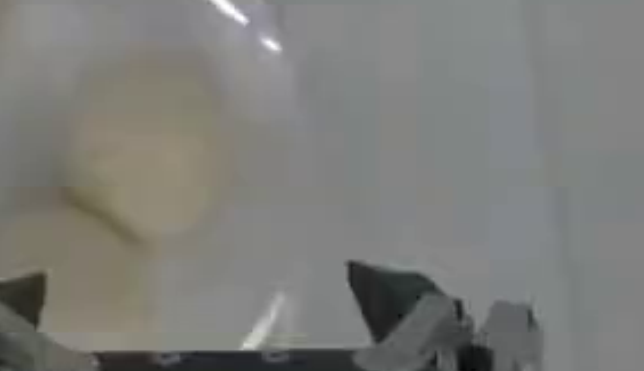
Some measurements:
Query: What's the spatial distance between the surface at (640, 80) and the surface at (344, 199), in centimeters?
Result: 19.0
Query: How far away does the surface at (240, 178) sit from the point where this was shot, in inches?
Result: 13.9
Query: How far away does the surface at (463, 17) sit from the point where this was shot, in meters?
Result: 0.466
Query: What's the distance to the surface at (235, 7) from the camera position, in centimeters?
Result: 34.3
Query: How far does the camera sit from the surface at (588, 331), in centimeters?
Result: 50.7
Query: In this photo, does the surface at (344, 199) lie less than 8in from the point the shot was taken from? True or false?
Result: False
